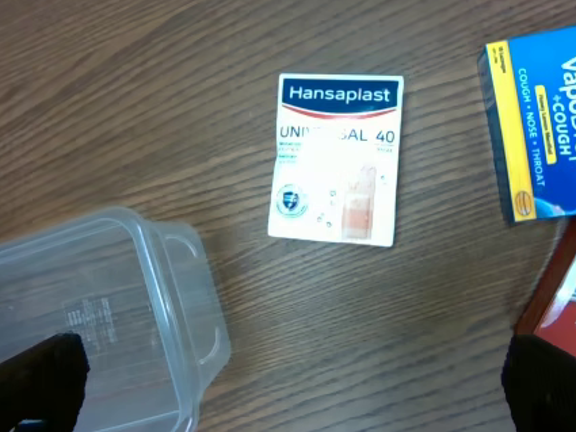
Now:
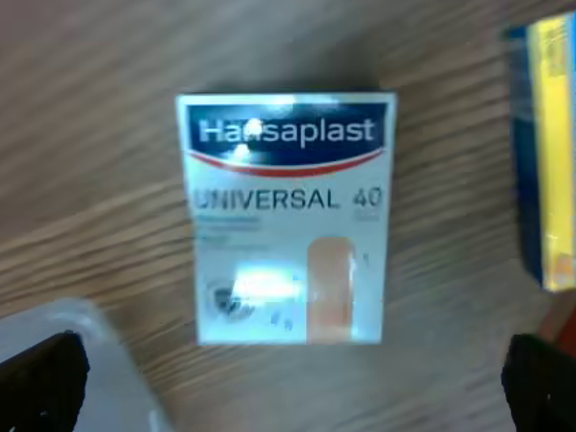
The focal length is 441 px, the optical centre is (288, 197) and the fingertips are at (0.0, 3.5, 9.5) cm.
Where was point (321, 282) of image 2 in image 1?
[353, 191]
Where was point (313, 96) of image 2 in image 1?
[355, 76]
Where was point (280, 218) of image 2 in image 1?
[330, 145]
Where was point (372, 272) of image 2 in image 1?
[386, 190]
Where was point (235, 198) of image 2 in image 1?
[304, 131]
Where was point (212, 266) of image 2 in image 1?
[283, 176]
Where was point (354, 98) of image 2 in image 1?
[379, 78]
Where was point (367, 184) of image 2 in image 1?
[385, 128]
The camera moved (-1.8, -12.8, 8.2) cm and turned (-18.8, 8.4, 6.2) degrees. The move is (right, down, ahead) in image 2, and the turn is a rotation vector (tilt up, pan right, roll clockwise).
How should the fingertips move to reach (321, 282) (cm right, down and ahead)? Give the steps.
In image 1: (353, 191)
Lens distortion: small
With the camera's turn undone = (353, 191) rotated by (18.8, -8.4, -6.2) degrees = (280, 37)
Parallax in y = 37 − 282 = -245 px
Pixels from centre = 37 − 197 = -160 px
Depth = (focal length × move down − pixels from centre × move ahead) ÷ parallax = (441 × (-12.8) − (-160) × 8.2) ÷ (-245) = (-5644.8 − (-1312)) ÷ (-245) = -4332.8 ÷ (-245) = 17.7 cm
Right of the camera = (x − centre x) × depth ÷ focal length = (321 − 288) × 17.7 ÷ 441 = 1.3 cm
Down from the camera = (y − centre y) × depth ÷ focal length = (282 − 197) × 17.7 ÷ 441 = 3.4 cm
From the fingertips = (right, down, depth) − fingertips = (1.3, 3.4, 17.7) − (0.0, 3.5, 9.5) = (1.3, -0.1, 8.2) cm
Is that point where the fingertips would close? no
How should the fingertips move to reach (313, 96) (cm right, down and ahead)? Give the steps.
In image 1: (355, 76)
Lens distortion: small
With the camera's turn undone = (355, 76) rotated by (18.8, -8.4, -6.2) degrees = (271, -104)
Parallax in y = -104 − 96 = -200 px
Pixels from centre = -104 − 197 = -301 px
Depth = (focal length × move down − pixels from centre × move ahead) ÷ parallax = (441 × (-12.8) − (-301) × 8.2) ÷ (-200) = (-5644.8 − (-2468.2)) ÷ (-200) = -3176.6 ÷ (-200) = 15.9 cm
Right of the camera = (x − centre x) × depth ÷ focal length = (313 − 288) × 15.9 ÷ 441 = 0.9 cm
Down from the camera = (y − centre y) × depth ÷ focal length = (96 − 197) × 15.9 ÷ 441 = -3.6 cm
From the fingertips = (right, down, depth) − fingertips = (0.9, -3.6, 15.9) − (0.0, 3.5, 9.5) = (0.9, -7.1, 6.4) cm
Is that point where the fingertips would close? no
